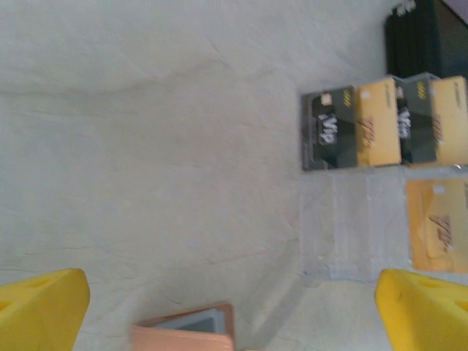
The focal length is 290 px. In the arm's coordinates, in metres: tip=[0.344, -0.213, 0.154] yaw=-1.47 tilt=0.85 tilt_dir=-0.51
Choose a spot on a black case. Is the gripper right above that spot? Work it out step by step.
Black case: pixel (428, 37)
Spot straight below the gripper: (126, 259)
Gap right in the picture ≈ 0.346 m
Gap up in the picture ≈ 0.272 m
Picture right, in the arm's axes = (cos(yaw), sin(yaw)) = (cos(-1.47), sin(-1.47)) = (0.101, -0.995)
Picture up, in the arm's axes = (-sin(yaw), cos(yaw)) = (0.995, 0.101)
Move = gap right × picture right + gap up × picture up = 0.346 × (0.101, -0.995) + 0.272 × (0.995, 0.101) = (0.306, -0.317) m
Target = tip + move = (0.344, -0.213) + (0.306, -0.317) = (0.650, -0.530) m
Length of the move = √(0.306² + (-0.317)²) = 0.441 m
Lined up (within 0.02 m)? 0.441 ≥ 0.02, so no
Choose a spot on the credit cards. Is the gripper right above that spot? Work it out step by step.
Credit cards: pixel (380, 121)
Spot straight below the gripper: (126, 259)
Gap right in the picture ≈ 0.216 m
Gap up in the picture ≈ 0.126 m
Picture right, in the arm's axes = (cos(yaw), sin(yaw)) = (cos(-1.47), sin(-1.47)) = (0.101, -0.995)
Picture up, in the arm's axes = (-sin(yaw), cos(yaw)) = (0.995, 0.101)
Move = gap right × picture right + gap up × picture up = 0.216 × (0.101, -0.995) + 0.126 × (0.995, 0.101) = (0.147, -0.202) m
Target = tip + move = (0.344, -0.213) + (0.147, -0.202) = (0.491, -0.415) m
Length of the move = √(0.147² + (-0.202)²) = 0.250 m
Lined up (within 0.02 m)? 0.250 ≥ 0.02, so no
